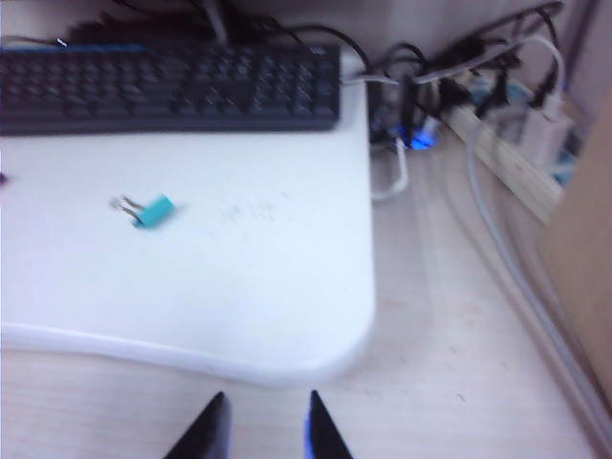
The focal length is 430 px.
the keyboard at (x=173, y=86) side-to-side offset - 13.0 cm left
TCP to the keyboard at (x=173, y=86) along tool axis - 35.9 cm
